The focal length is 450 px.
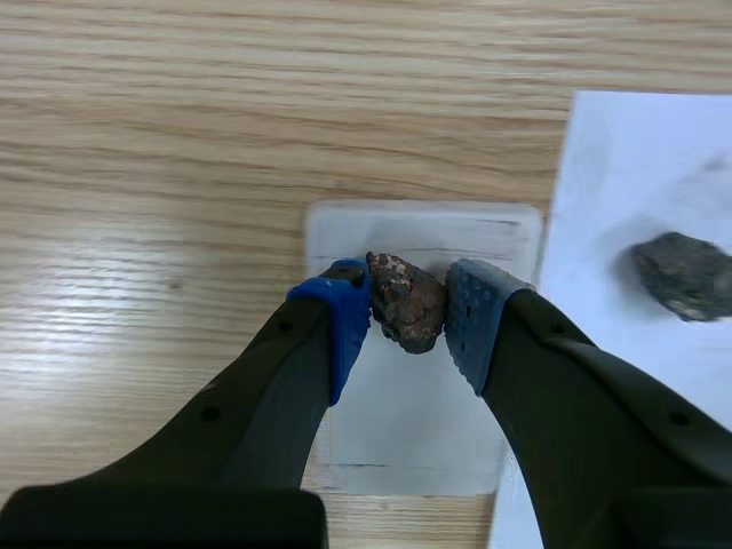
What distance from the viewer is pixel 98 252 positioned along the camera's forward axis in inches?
5.38

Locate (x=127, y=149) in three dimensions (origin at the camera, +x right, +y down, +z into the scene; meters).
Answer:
(-0.067, -0.037, 0.123)

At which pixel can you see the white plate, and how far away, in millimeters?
(418,418), 142 millimeters

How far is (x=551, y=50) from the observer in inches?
4.31

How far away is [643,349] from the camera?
0.143m

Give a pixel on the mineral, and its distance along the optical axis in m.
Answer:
[405,307], 0.129 m

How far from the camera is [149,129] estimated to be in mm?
121

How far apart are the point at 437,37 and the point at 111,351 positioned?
141 millimetres

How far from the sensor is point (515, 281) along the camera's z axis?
0.109m

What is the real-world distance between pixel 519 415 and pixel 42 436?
0.175 meters

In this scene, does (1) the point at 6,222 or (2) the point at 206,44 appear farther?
(1) the point at 6,222

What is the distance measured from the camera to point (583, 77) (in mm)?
112

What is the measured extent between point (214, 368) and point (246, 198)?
62 mm

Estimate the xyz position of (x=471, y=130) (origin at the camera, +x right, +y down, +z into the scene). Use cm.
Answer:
(2.7, -4.0, 11.8)

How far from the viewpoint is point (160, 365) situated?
15.4 cm

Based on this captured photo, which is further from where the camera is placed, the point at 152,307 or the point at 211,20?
the point at 152,307

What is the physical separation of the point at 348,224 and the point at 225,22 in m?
0.058

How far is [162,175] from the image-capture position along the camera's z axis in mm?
126

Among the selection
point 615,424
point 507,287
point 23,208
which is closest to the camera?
point 615,424
